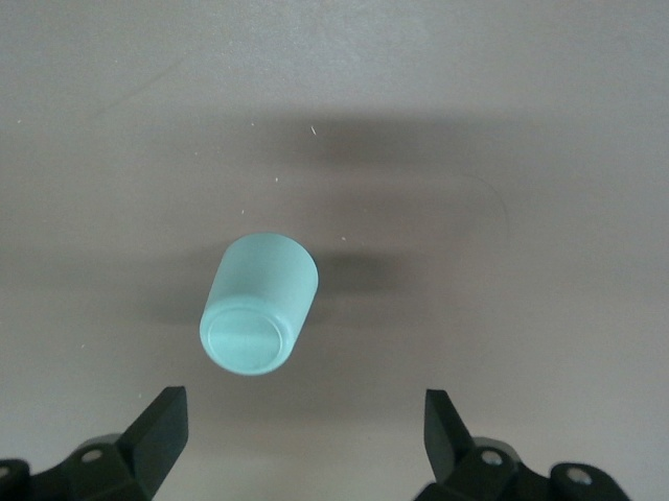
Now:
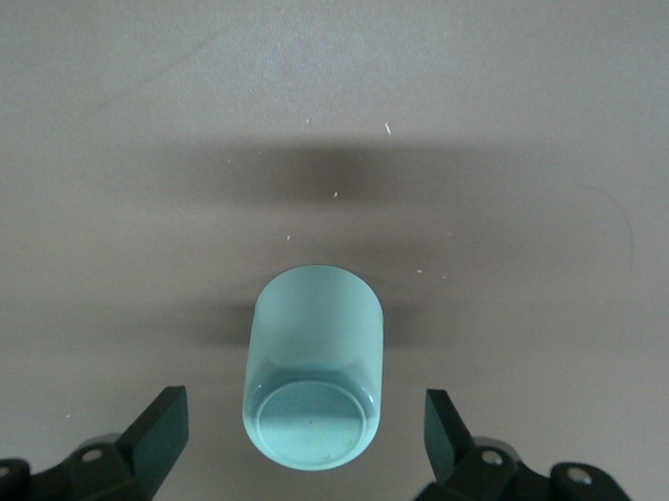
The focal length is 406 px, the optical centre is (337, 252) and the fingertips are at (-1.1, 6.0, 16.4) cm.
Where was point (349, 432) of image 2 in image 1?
[271, 347]
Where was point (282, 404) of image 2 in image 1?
[225, 326]
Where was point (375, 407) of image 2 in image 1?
[290, 333]
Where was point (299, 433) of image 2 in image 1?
[238, 347]
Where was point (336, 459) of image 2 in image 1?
[264, 366]
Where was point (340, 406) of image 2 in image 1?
[264, 328]
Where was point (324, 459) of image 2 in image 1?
[256, 366]
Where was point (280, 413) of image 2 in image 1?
[224, 333]
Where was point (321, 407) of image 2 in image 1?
[252, 329]
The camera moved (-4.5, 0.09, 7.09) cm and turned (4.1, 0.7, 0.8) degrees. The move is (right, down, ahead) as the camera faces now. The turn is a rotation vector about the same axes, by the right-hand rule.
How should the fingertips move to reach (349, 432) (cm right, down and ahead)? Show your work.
Match in image 1: (271, 347)
Lens distortion: small
Without the rotation = (271, 347) rotated by (-4.1, -0.7, -0.8) degrees = (266, 379)
Shift in x = 266 - 349 = -83 px
Pixels from centre = 266 - 337 = -71 px
Depth = (focal length * move right - pixels from centre * move ahead) / shift = (406 * (-4.5) - (-71) * 7.09) / (-83) = (-1827 - (-503.39)) / (-83) = -1323.61 / (-83) = 15.9 cm
Right of the camera = (x - centre x) * depth / focal length = (349 - 337) * 15.9 / 406 = 0.5 cm
Down from the camera = (y - centre y) * depth / focal length = (432 - 252) * 15.9 / 406 = 7.0 cm
Offset = (right, down, depth) - fingertips = (0.5, 7.0, 15.9) - (-1.1, 6.0, 16.4) = (1.6, 1.0, -0.5) cm
Would closing now pinch that exact spot? maybe
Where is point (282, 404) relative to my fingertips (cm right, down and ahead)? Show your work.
Match in image 1: (225, 326)
Lens distortion: small
Without the rotation = (225, 326) rotated by (-4.1, -0.7, -0.8) degrees = (219, 358)
Shift in x = 219 - 282 = -63 px
Pixels from centre = 219 - 337 = -118 px
Depth = (focal length * move right - pixels from centre * move ahead) / shift = (406 * (-4.5) - (-118) * 7.09) / (-63) = (-1827 - (-836.62)) / (-63) = -990.38 / (-63) = 15.7 cm
Right of the camera = (x - centre x) * depth / focal length = (282 - 337) * 15.7 / 406 = -2.1 cm
Down from the camera = (y - centre y) * depth / focal length = (404 - 252) * 15.7 / 406 = 5.9 cm
Offset = (right, down, depth) - fingertips = (-2.1, 5.9, 15.7) - (-1.1, 6.0, 16.4) = (-1.0, -0.1, -0.7) cm
Would closing now pinch that exact spot? yes
